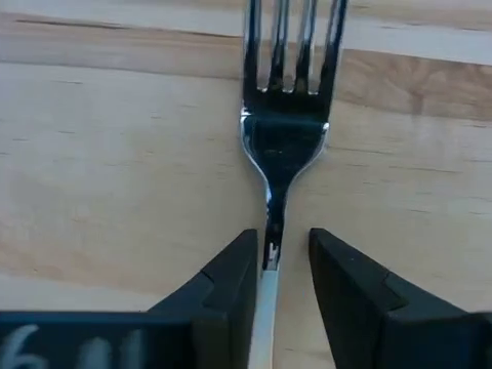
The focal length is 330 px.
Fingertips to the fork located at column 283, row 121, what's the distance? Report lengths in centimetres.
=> roughly 4.1 centimetres
